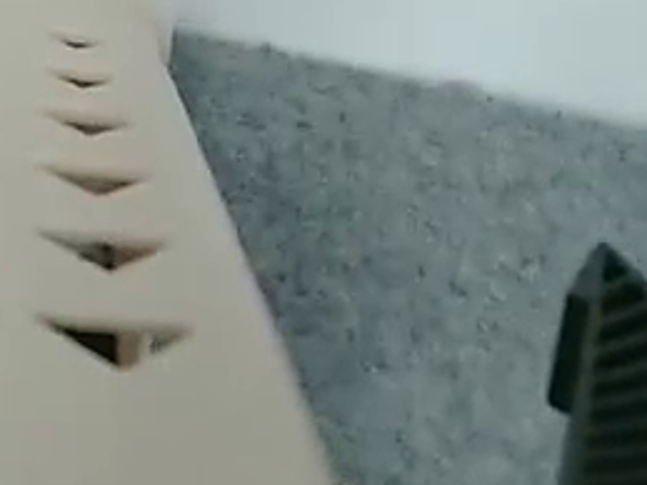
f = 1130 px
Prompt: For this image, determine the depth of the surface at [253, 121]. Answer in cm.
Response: The surface at [253, 121] sits about 34.6 cm away.

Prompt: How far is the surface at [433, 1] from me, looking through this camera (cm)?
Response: 36.9 cm from the camera.

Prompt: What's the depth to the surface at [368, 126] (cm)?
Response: It's 35.9 cm away.

